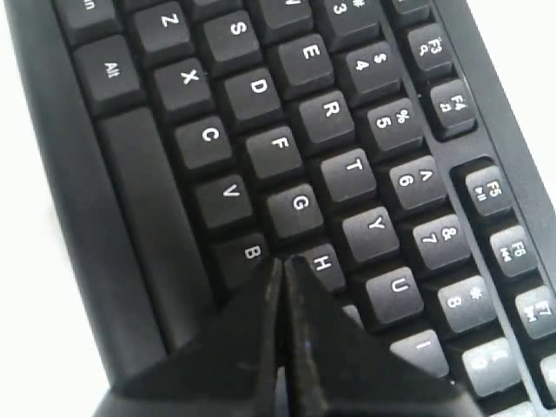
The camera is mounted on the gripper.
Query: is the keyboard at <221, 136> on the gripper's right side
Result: no
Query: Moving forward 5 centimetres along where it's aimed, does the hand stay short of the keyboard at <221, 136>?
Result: no
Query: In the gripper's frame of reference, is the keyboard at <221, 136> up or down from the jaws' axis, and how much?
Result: up by 4.4 centimetres
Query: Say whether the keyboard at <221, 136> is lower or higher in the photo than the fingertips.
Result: higher
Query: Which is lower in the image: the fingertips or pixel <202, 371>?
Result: pixel <202, 371>
